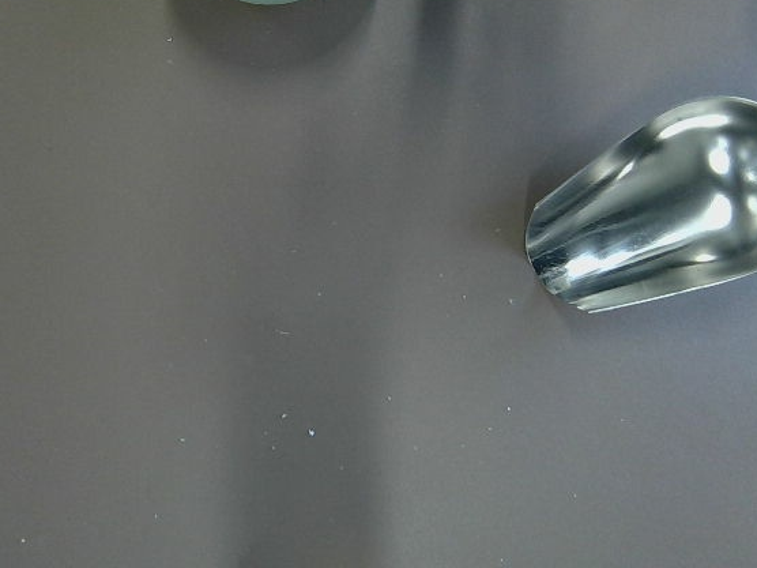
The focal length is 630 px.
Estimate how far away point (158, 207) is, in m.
0.40
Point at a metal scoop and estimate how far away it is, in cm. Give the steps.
Pixel: (684, 207)
Opposite edges: (645, 127), (685, 290)
Size in the image = √((685 - 645)² + (290 - 127)²) = 168 px
Real size ≈ 9.5 cm
Distance from the camera = focal length · real size / size in the image = 630 · 9.5 / 168 = 35.6 cm
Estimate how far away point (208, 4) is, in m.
0.41
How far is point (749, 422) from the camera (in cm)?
36.0
